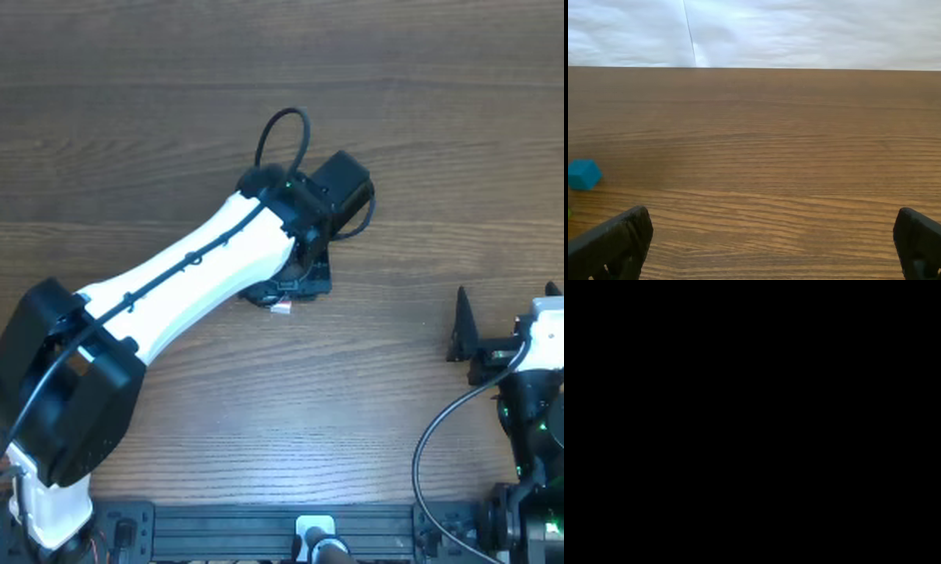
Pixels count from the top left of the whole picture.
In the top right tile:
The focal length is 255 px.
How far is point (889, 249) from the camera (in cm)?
24.7
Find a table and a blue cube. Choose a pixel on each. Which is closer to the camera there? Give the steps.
Table: at (819, 155), depth ≈ 35.7 cm
Blue cube: at (581, 173), depth ≈ 30.0 cm
Comparison: 30.0 < 35.7
Closer to the camera: blue cube
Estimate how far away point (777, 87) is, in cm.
52.3
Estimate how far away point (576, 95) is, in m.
0.510
